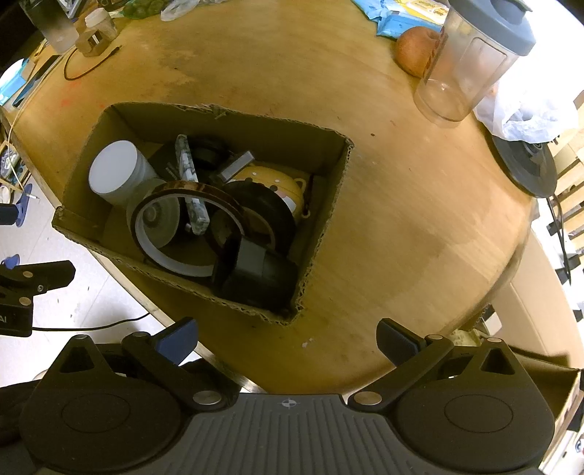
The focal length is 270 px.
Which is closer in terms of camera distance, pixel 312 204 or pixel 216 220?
pixel 216 220

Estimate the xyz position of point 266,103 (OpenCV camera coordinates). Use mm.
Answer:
(-25, -170, 275)

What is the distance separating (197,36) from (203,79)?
4.82 inches

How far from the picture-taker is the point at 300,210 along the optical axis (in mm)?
214

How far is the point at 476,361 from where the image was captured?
0.214ft

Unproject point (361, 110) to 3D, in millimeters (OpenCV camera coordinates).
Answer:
(84, -164, 273)

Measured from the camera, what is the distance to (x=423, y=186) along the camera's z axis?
255 millimetres

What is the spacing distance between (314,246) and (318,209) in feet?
0.200

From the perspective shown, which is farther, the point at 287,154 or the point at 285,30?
the point at 285,30

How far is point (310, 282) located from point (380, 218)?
91 mm

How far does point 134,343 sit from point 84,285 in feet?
4.143

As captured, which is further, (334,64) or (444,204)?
(334,64)

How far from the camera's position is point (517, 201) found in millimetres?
253

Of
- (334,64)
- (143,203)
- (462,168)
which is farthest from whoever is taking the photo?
(334,64)

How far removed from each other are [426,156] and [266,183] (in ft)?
0.616

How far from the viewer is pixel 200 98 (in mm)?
279

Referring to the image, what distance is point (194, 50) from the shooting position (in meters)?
0.300

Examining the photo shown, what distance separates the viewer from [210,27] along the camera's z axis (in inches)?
12.28

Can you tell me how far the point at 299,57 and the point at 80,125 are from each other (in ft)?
1.069

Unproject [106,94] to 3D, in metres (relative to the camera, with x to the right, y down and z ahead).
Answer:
(-0.272, -0.239, 0.290)

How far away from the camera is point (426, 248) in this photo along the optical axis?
243mm

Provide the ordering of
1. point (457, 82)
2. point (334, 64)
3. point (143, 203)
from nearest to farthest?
point (143, 203) → point (457, 82) → point (334, 64)

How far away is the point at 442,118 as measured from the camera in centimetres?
25.8
